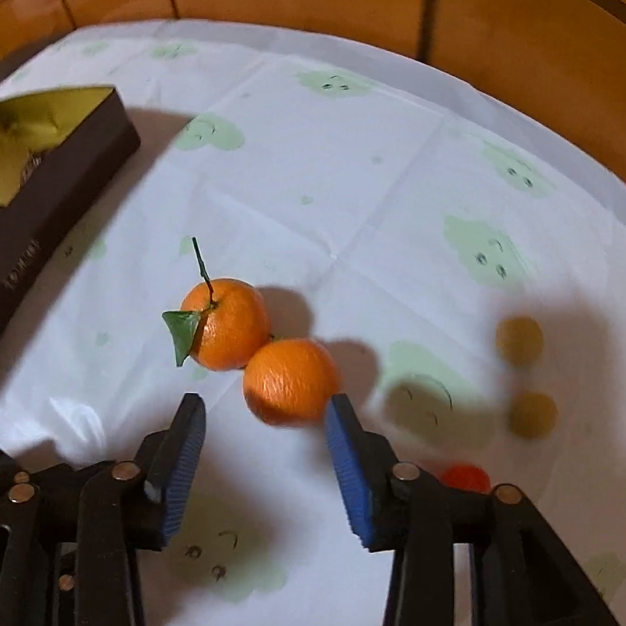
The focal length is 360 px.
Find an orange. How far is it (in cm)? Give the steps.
Location: (290, 380)
Endpoints: (243, 384), (340, 380)
Span in pixels = sqrt((340 - 243)^2 + (384 - 380)^2) = 97 px
Physical span ≈ 3.8 cm
Distance = focal length * physical span / span in pixels = 360 * 3.8 / 97 = 14.1 cm
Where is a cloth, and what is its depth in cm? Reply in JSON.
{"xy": [396, 212], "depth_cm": 19.7}
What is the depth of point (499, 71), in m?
0.229
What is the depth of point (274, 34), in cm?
32.0
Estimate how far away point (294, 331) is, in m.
0.174
